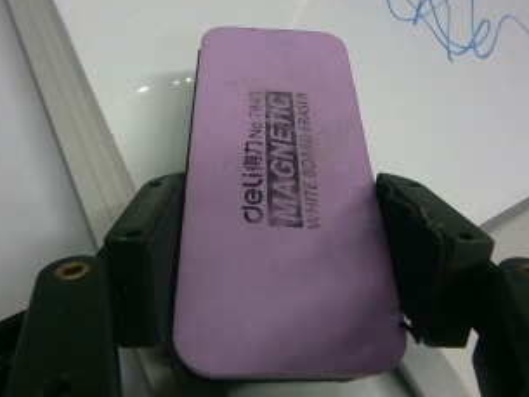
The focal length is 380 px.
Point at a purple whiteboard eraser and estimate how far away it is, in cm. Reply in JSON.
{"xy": [288, 314], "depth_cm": 7.6}
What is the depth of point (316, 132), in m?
0.098
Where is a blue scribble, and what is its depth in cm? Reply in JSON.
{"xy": [434, 0], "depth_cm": 24.6}
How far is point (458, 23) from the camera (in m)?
0.239
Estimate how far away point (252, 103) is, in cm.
10.1
